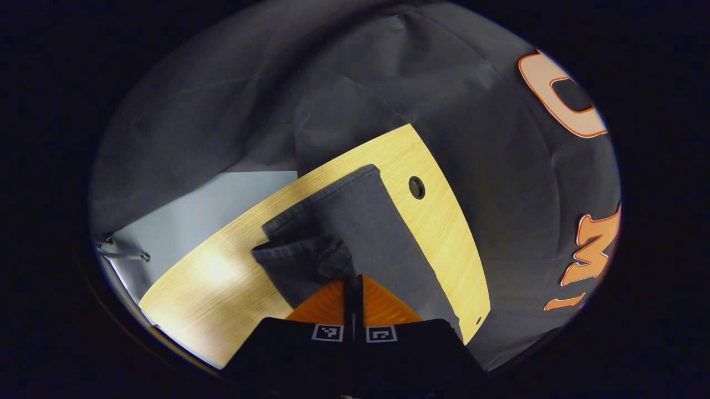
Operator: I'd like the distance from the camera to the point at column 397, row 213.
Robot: 32.9 cm
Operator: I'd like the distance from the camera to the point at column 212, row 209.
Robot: 81.4 cm
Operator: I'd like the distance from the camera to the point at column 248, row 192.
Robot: 96.1 cm
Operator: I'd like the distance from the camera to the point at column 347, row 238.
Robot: 26.5 cm
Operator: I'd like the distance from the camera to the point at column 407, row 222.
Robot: 34.1 cm
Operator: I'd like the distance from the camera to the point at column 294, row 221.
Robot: 22.9 cm
